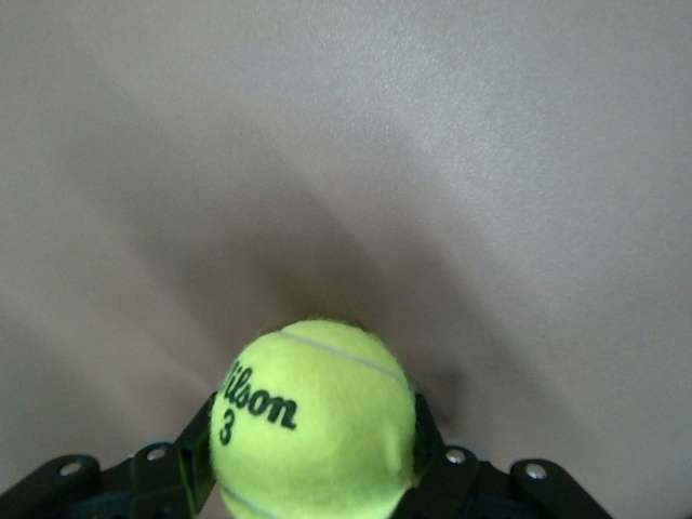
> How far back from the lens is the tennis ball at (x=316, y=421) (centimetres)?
11.6
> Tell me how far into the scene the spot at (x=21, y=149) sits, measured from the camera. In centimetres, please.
15.6
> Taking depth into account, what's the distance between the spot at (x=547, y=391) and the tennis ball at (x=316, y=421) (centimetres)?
9.5
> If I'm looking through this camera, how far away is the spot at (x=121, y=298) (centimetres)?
16.5
